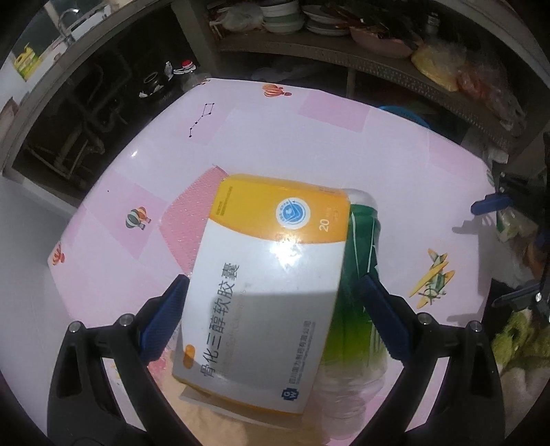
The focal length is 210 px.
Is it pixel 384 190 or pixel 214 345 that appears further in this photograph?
pixel 384 190

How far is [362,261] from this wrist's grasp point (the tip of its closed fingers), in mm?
70

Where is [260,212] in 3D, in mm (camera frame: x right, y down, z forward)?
(-9, -3, 117)

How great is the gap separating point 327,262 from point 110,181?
0.423 m

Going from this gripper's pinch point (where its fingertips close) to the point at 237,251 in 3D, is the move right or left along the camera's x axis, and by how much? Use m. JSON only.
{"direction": "left", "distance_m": 0.021}

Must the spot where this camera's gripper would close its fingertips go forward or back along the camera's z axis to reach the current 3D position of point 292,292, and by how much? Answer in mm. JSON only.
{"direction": "back", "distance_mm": 30}

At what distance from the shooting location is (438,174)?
229 mm

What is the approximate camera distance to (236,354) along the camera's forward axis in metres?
0.091

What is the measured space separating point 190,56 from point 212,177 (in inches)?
40.65

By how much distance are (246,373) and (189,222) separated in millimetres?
211

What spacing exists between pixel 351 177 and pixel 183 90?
0.962 metres

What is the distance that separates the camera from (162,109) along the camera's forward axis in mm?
877

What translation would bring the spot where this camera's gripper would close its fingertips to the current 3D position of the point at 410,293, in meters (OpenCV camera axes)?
(0.150, 0.048, 0.061)

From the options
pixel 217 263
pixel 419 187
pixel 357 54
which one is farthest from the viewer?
pixel 357 54

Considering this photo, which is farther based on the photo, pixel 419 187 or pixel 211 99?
pixel 211 99

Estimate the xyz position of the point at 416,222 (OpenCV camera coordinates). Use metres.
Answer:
(0.169, 0.004, 0.216)

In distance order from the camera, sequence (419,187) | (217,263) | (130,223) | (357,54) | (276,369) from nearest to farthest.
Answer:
1. (276,369)
2. (217,263)
3. (419,187)
4. (130,223)
5. (357,54)

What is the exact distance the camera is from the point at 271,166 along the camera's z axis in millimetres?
269

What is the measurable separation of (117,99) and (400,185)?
138.0 cm

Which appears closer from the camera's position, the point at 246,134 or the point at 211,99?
the point at 246,134

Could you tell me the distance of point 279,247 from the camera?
4.30 inches

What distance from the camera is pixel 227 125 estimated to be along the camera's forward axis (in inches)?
12.10

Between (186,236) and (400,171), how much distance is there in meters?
0.292

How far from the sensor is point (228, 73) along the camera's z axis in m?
0.882

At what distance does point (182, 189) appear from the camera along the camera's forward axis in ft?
0.913

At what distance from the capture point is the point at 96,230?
28.4cm

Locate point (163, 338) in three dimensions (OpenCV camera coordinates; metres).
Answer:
(-0.051, 0.054, 0.074)
